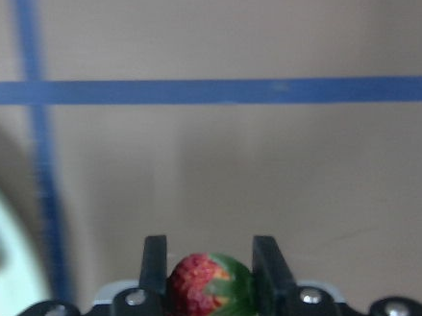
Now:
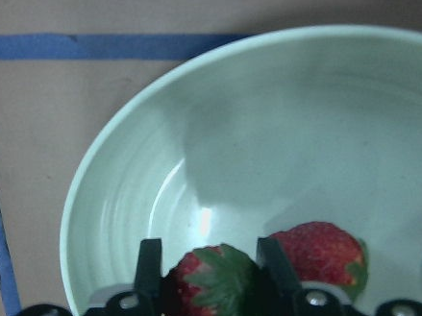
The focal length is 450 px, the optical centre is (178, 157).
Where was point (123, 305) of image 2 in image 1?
on the gripper
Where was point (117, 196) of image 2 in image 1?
out of view
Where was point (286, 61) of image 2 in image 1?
out of view
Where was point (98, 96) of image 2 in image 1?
out of view
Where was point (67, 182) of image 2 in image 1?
out of view
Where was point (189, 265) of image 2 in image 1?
moved
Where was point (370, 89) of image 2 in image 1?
out of view
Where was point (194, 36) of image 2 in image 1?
out of view
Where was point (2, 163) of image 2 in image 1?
out of view
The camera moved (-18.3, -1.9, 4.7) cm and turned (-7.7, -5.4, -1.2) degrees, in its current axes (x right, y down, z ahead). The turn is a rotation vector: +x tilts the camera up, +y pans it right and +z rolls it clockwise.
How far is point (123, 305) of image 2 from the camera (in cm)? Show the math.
Match in image 1: it moves with the camera, so can't triangulate
Depth by eye: about 11.0 cm
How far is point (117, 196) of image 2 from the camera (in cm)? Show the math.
Match in image 1: out of view, so can't triangulate
Depth by eye: about 17.6 cm
